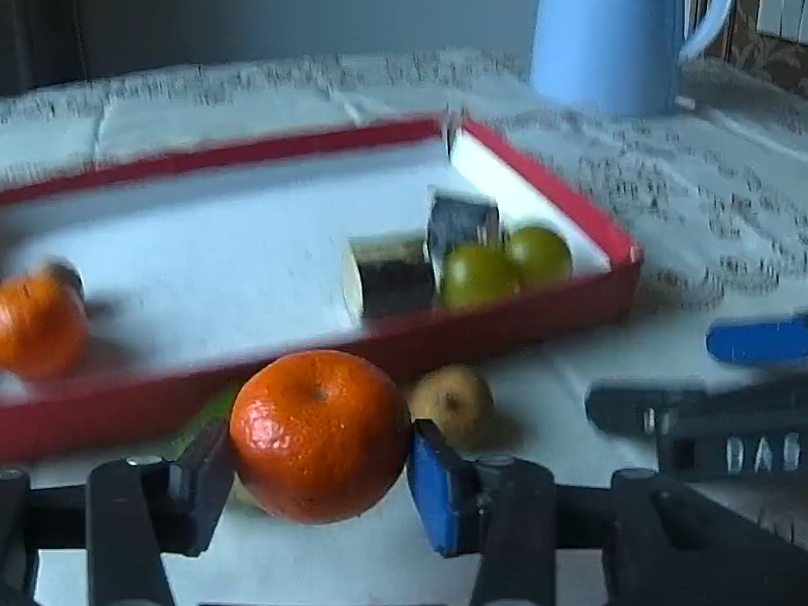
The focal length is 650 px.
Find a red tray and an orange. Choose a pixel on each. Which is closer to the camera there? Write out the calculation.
Red tray: pixel (209, 255), depth ≈ 32.1 cm
Orange: pixel (319, 427), depth ≈ 12.8 cm
Compare the depths: 12.8 < 32.1
Closer to the camera: orange
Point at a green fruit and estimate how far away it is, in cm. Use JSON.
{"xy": [477, 275], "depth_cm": 26.1}
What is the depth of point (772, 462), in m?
0.132
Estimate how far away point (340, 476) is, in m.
0.126
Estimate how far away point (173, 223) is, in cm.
34.9
